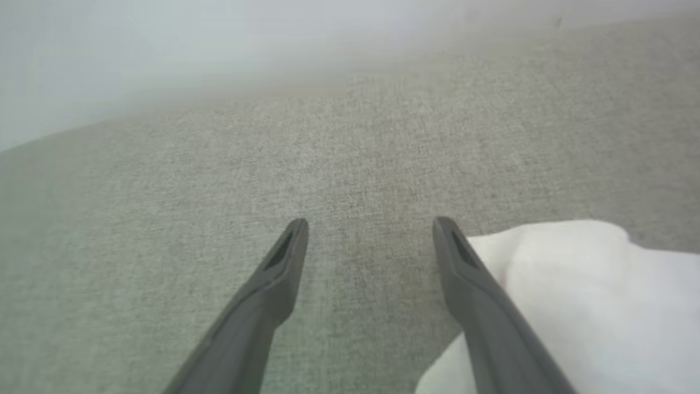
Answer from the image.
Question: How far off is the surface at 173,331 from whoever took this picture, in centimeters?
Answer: 11.4 cm.

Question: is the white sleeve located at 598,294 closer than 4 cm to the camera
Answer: No.

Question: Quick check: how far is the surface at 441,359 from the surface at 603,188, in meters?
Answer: 0.087 m.

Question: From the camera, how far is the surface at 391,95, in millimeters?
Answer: 163 mm.

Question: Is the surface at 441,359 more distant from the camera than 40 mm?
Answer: Yes.

